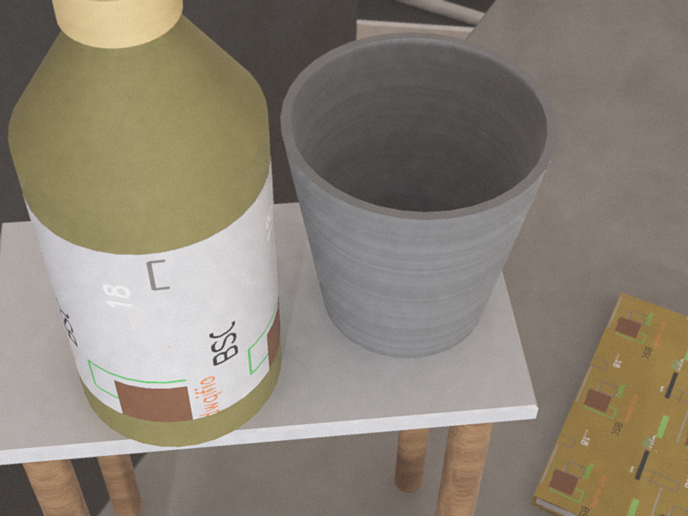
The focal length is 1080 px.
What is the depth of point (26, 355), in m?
0.37
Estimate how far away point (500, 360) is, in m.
0.37
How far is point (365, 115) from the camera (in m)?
0.37
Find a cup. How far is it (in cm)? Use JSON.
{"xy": [413, 157], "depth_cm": 38.1}
